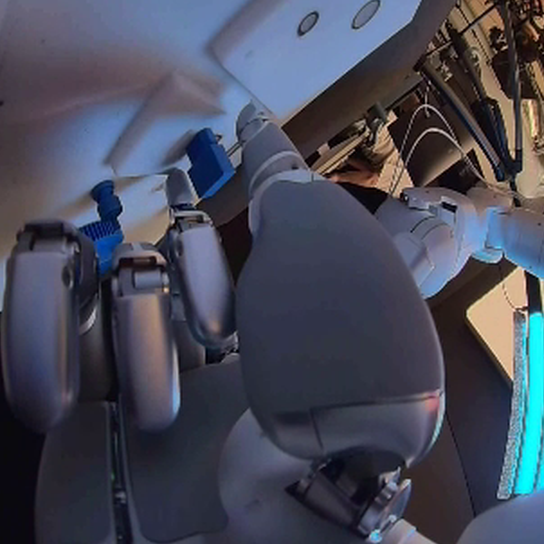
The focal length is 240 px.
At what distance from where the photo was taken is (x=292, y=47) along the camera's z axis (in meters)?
0.097

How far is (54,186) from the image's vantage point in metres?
0.077

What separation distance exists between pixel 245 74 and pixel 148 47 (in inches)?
1.96

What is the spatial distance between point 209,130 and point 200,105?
0.066 ft

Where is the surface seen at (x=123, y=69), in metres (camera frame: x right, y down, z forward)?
(-0.048, -0.052, 0.057)

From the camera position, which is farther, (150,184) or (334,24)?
(150,184)

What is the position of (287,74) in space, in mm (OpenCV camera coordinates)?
(11, -89, 120)

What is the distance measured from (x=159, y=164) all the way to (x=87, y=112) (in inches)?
2.25

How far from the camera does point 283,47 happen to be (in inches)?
3.64

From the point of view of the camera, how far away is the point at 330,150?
1.453m

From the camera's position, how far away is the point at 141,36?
0.169ft

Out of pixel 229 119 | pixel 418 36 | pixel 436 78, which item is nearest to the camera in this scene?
pixel 229 119

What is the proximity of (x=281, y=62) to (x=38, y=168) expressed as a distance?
0.391ft

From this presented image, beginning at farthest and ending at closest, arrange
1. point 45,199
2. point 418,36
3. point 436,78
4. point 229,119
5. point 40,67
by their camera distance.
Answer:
1. point 436,78
2. point 418,36
3. point 229,119
4. point 45,199
5. point 40,67

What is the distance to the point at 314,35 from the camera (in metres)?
0.097

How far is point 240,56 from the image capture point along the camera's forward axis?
0.267 ft

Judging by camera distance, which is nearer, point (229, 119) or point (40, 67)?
point (40, 67)

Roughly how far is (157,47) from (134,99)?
0.071ft

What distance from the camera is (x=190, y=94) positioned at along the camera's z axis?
0.279ft

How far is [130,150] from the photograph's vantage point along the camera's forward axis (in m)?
0.090

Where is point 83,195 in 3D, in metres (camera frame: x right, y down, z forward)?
(-0.099, -0.029, 0.100)

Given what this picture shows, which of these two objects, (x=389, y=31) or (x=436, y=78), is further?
(x=436, y=78)

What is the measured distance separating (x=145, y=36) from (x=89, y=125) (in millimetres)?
36
